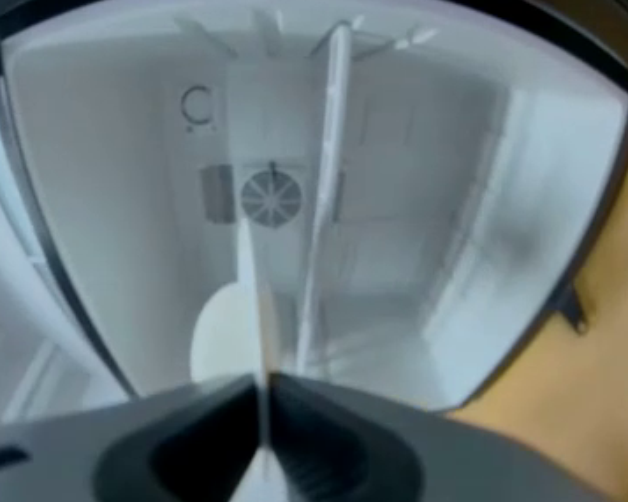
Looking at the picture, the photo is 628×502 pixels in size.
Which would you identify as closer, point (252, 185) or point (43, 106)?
point (43, 106)

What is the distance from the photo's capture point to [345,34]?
117mm

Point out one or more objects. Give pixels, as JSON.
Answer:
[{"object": "plate", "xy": [252, 316]}]

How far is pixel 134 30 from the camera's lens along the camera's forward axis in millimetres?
89

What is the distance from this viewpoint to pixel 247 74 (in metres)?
0.25

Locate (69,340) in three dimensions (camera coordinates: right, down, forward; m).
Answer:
(-1.687, 0.658, 1.323)

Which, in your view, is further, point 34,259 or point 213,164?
point 34,259

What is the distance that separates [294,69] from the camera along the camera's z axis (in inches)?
10.06

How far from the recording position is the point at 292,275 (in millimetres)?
417

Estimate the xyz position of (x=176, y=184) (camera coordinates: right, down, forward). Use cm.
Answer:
(-18.0, -9.0, 31.3)

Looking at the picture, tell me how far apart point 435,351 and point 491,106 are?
31.2 centimetres

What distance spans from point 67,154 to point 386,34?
21.4 centimetres

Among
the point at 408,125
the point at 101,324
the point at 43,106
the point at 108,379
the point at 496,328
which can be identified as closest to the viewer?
the point at 43,106

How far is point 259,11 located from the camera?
93 mm

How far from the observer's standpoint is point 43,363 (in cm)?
120.9

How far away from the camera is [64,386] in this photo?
139.6 cm

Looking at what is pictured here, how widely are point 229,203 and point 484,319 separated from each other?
34.3 centimetres

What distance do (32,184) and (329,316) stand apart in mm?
385
